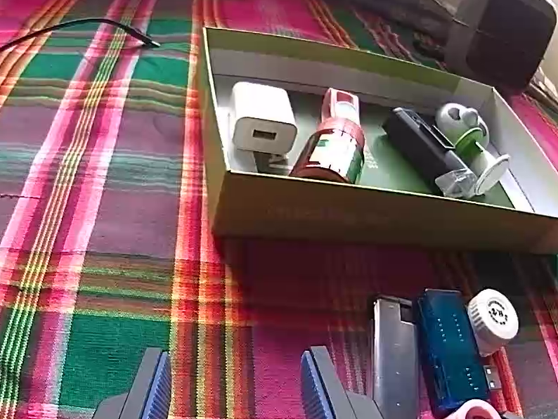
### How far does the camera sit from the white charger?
21.6cm

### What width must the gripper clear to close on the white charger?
3.3cm

